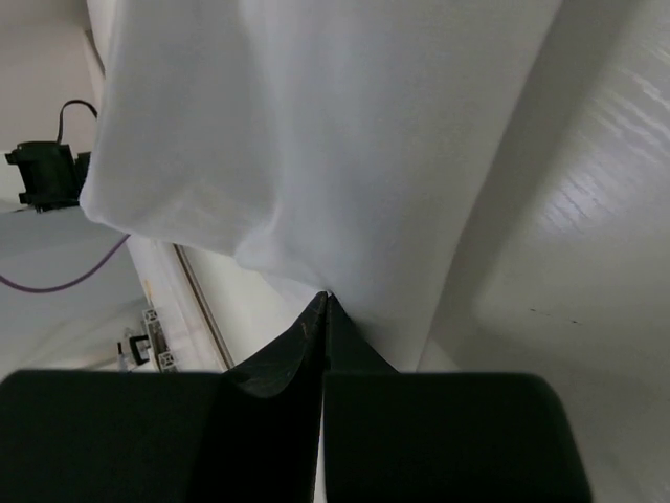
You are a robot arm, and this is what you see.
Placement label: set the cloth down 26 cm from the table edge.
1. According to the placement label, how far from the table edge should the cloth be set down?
The cloth should be set down 26 cm from the table edge.
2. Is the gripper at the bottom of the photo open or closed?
The gripper appears to be closed.
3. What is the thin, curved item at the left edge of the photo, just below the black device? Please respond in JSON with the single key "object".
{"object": "purple cable"}
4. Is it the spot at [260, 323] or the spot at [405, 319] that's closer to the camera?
spot at [405, 319]
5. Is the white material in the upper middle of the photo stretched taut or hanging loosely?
The white material is hanging loosely, with soft folds.
